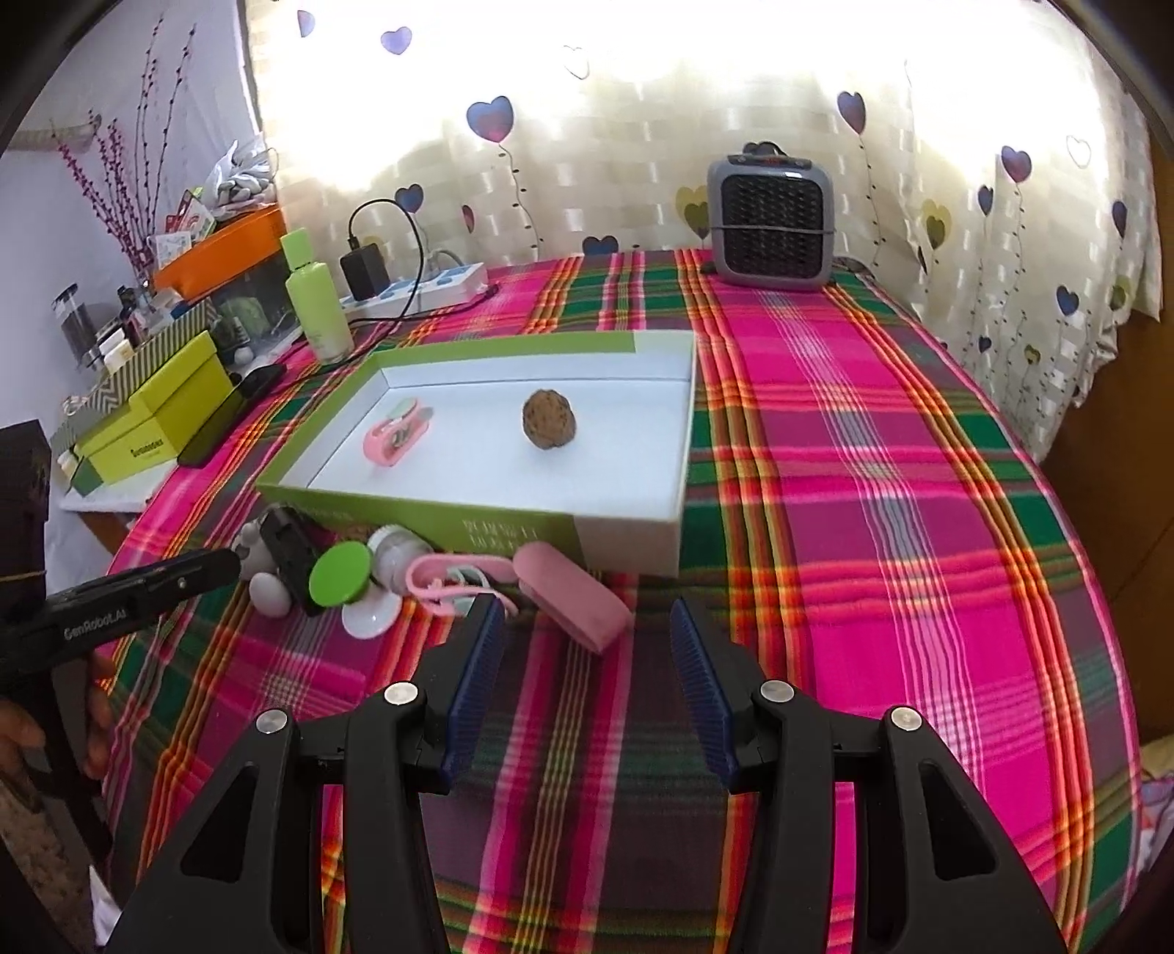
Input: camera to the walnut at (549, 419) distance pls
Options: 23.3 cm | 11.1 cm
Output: 23.3 cm
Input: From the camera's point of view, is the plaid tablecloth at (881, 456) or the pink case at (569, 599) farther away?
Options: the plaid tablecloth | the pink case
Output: the plaid tablecloth
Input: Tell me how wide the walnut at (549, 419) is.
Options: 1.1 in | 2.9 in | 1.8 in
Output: 1.1 in
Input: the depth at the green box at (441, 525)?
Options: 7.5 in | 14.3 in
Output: 7.5 in
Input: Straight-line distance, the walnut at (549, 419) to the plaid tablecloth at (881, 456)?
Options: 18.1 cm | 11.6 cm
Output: 18.1 cm
